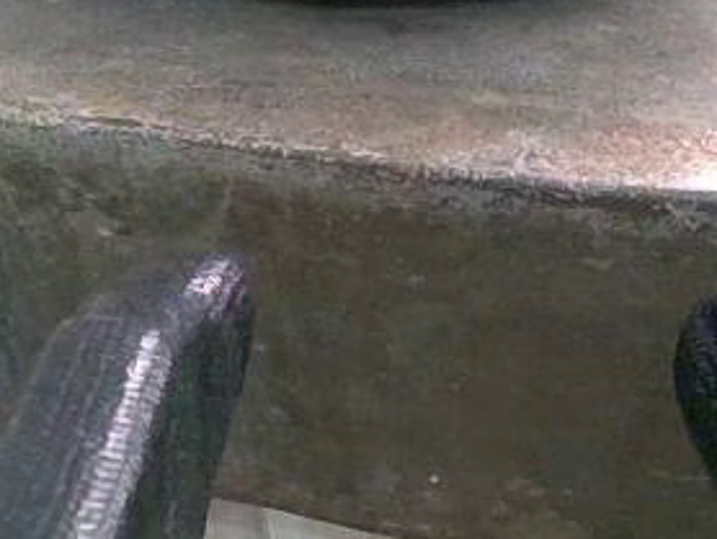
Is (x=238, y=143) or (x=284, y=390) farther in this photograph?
(x=284, y=390)

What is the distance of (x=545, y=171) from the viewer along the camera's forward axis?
13.8 centimetres

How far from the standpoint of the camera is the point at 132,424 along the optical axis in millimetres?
70

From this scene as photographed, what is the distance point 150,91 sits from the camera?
0.164 m

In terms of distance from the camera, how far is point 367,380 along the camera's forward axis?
0.545ft

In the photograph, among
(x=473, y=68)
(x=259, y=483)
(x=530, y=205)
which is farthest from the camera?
(x=259, y=483)

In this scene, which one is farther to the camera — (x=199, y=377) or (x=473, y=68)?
(x=473, y=68)

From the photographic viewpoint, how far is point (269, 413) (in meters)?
0.178

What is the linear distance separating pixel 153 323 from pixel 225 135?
7.2 centimetres

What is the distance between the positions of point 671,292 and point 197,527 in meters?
0.079

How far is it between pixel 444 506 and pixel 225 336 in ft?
0.311

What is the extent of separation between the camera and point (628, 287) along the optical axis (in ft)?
0.462

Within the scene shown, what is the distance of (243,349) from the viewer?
107 mm

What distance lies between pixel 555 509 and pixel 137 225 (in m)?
0.081

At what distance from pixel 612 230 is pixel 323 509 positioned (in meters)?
0.082

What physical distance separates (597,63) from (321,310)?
5.9 centimetres

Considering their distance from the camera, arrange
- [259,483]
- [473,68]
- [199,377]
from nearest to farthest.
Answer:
[199,377] < [473,68] < [259,483]

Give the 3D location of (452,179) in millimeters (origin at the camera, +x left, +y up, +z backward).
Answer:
(-13, 12, -141)

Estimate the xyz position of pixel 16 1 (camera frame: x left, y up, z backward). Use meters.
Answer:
(0.065, 0.052, -0.201)

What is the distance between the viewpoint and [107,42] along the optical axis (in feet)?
0.595

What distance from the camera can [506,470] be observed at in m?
0.170

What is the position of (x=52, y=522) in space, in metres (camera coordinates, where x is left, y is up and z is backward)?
(0.018, -0.015, -0.062)

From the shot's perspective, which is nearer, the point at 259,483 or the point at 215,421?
the point at 215,421
